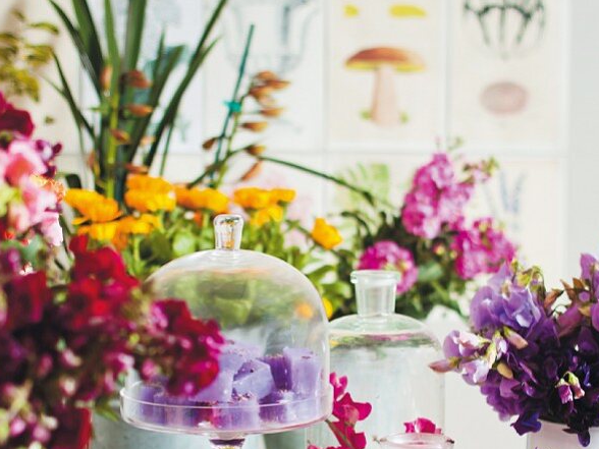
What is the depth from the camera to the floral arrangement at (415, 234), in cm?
189.2
